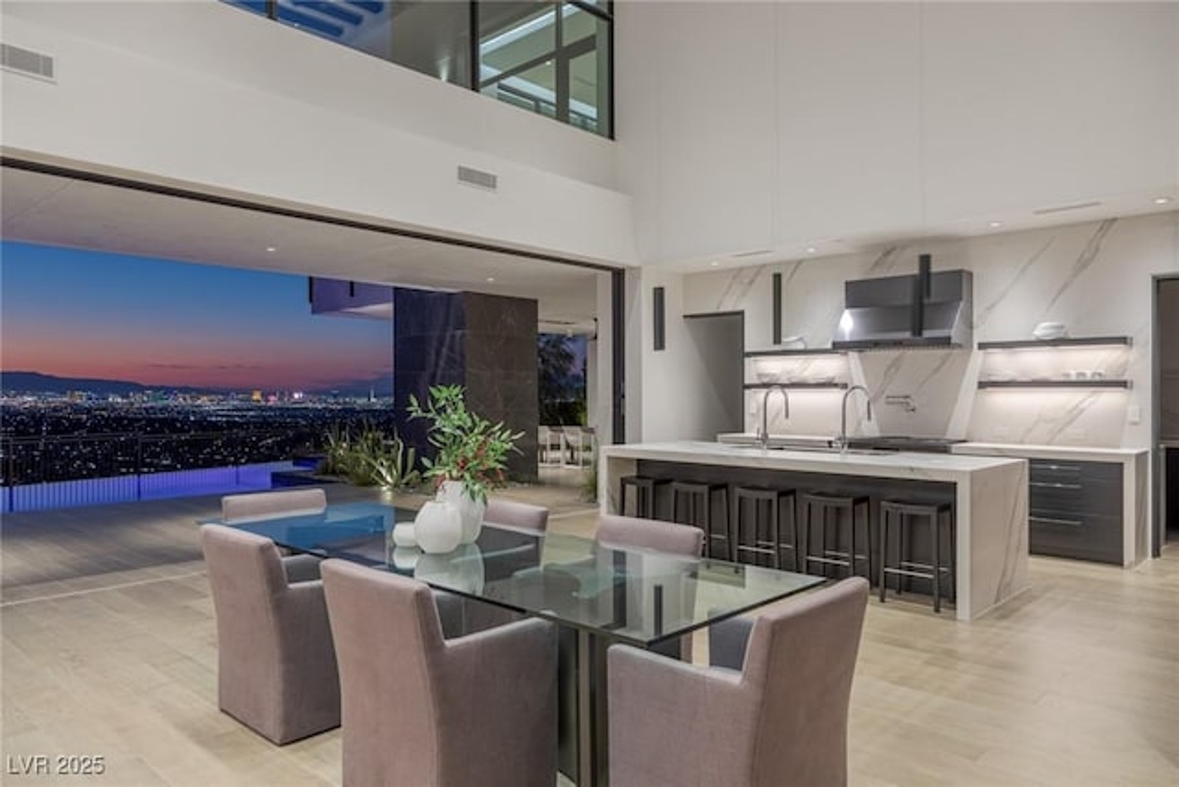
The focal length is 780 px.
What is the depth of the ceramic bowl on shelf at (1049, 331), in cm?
643.8
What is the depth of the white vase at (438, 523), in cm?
297.7
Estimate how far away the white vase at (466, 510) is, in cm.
312.1
